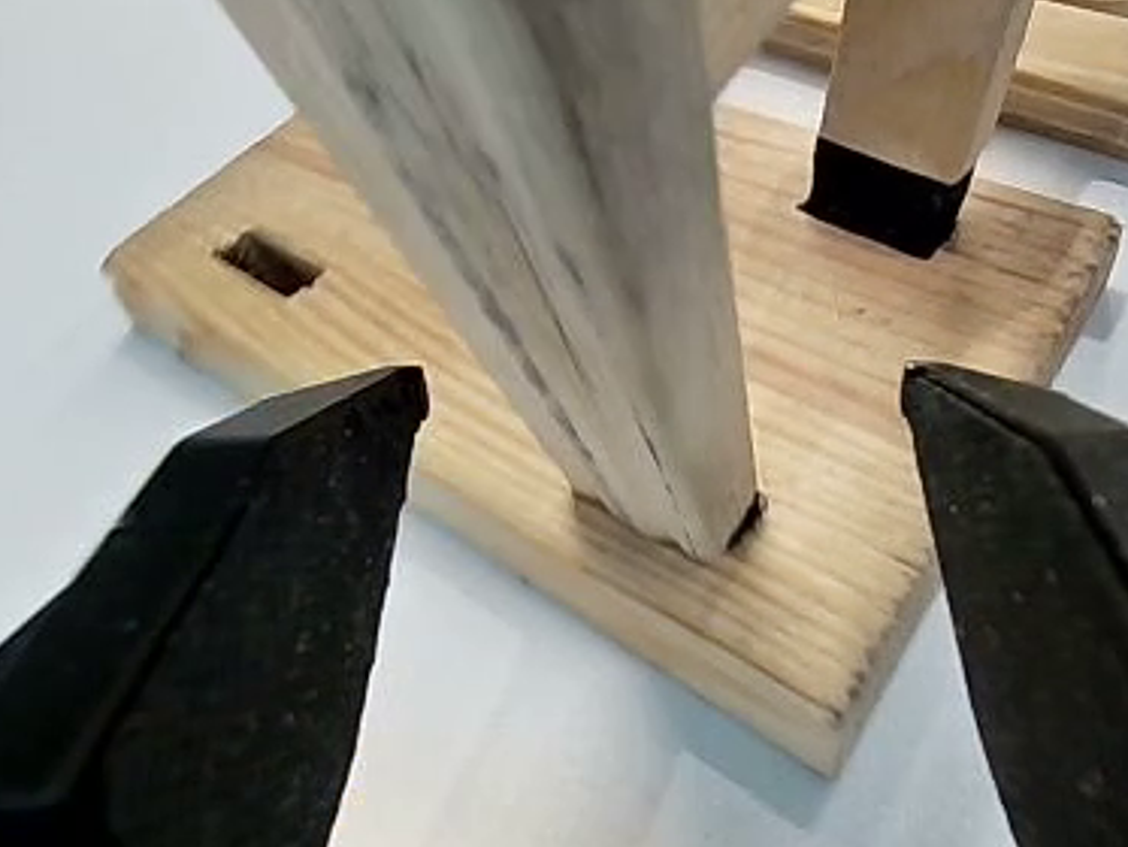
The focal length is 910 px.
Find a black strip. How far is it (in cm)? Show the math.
Pixel: (872, 198)
Endpoints: (815, 184), (956, 218)
Span in pixels = sqrt((956 - 815)^2 + (218 - 184)^2) = 145 px
True span ≈ 3.4 cm
Depth = focal length * true span / span in pixels = 910 * 3.4 / 145 = 21.3 cm
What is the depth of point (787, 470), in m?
0.179
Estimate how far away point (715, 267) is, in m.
0.110
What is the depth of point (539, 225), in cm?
8.9
